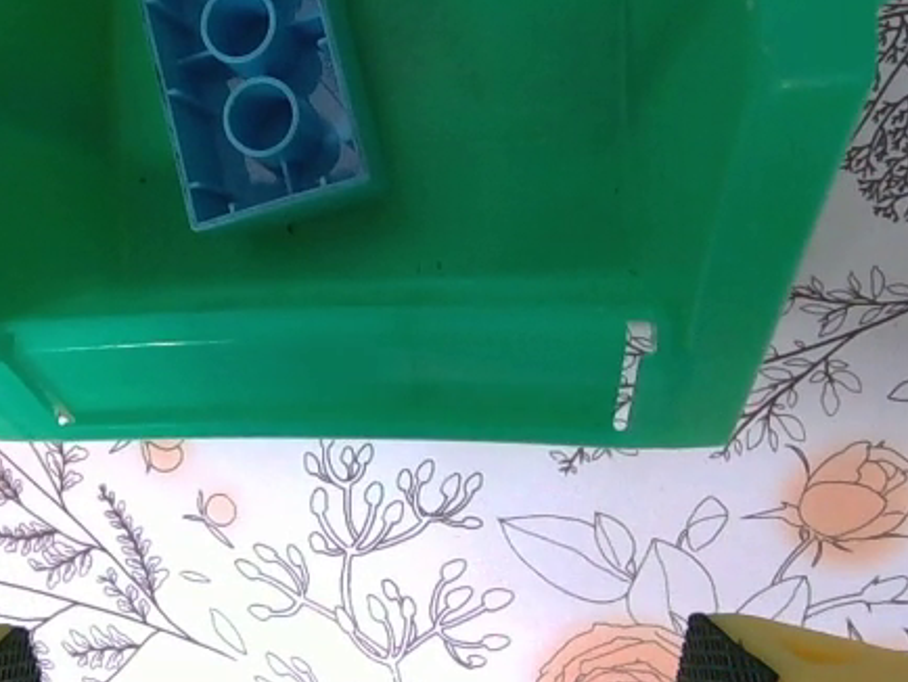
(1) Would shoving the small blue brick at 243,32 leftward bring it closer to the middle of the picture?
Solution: No.
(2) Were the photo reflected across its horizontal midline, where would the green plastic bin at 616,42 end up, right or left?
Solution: Right.
